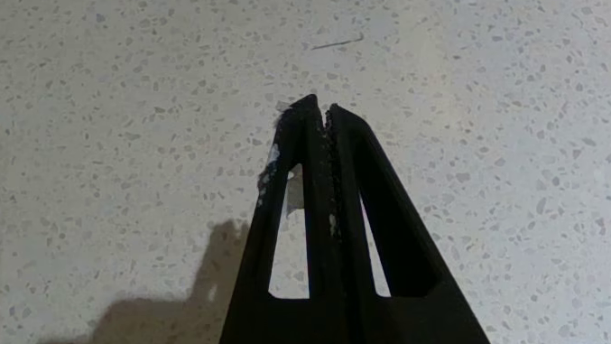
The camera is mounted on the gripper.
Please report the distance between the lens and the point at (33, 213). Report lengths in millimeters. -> Roughly 238 mm.
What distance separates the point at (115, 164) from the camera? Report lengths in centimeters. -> I'd say 24.7 cm.
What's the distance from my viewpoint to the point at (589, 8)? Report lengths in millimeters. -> Somewhere near 290 mm.
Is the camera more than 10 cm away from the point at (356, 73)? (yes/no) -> Yes
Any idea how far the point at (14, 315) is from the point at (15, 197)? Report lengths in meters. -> Around 0.049 m.
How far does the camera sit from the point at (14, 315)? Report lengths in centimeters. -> 22.2 cm from the camera.
